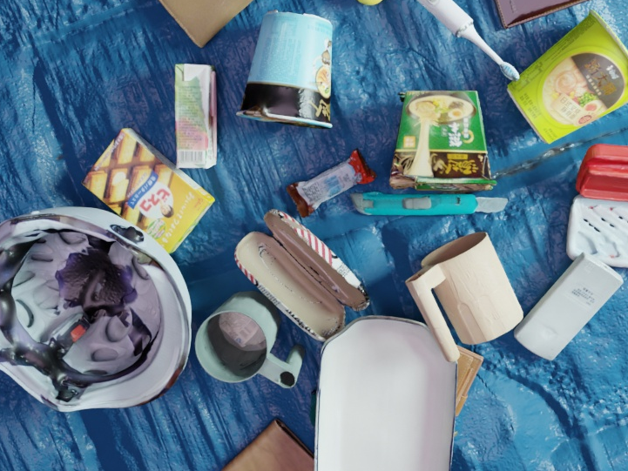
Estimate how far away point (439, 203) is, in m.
0.936
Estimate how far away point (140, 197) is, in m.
0.954
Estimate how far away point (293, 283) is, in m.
0.899
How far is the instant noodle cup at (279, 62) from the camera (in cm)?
90.3
